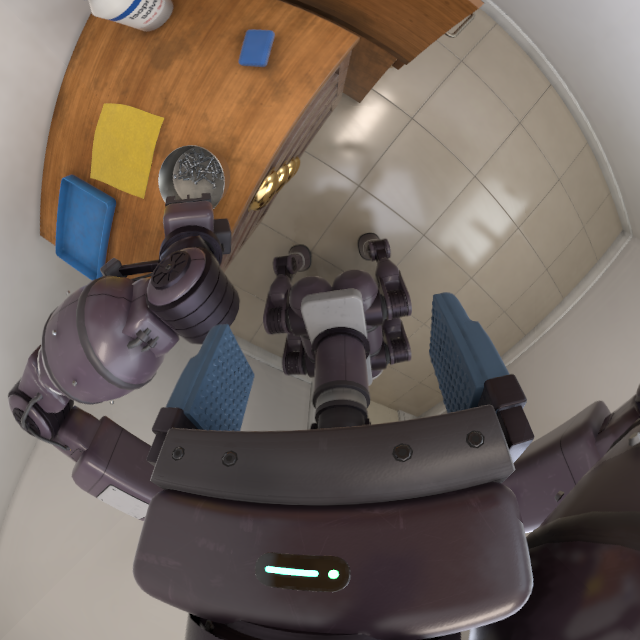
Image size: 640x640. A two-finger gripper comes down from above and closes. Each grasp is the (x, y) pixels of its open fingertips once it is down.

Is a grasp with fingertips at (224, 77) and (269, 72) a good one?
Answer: No

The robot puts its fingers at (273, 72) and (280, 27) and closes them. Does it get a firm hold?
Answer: No

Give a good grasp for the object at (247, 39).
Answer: [[237, 48], [279, 51]]

